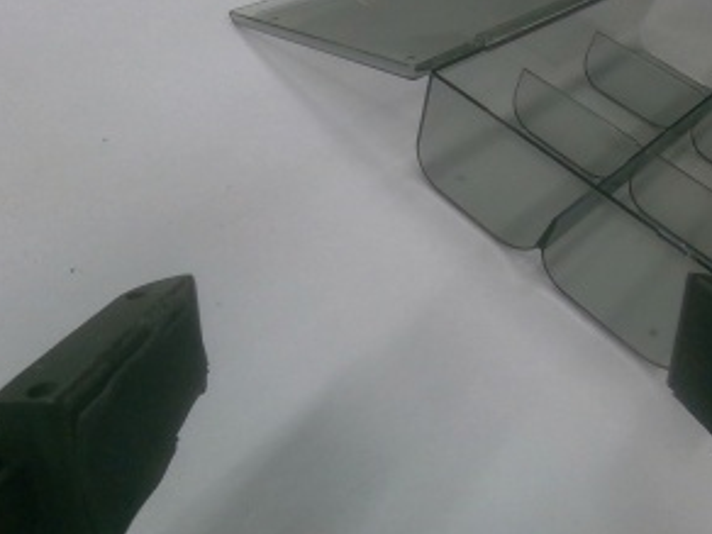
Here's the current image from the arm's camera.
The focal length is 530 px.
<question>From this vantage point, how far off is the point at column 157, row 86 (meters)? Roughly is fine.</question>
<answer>Approximately 0.22 meters.</answer>
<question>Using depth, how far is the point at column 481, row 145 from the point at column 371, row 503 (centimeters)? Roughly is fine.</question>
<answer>It comes to 11 centimeters.</answer>
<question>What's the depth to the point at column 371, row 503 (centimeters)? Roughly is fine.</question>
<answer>Maybe 14 centimeters.</answer>
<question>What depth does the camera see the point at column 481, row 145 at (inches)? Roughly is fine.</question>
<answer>The camera is 7 inches from the point at column 481, row 145.</answer>
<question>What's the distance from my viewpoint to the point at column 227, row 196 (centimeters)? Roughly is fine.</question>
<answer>19 centimeters from the camera.</answer>
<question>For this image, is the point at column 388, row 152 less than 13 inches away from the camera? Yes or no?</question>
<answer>yes</answer>
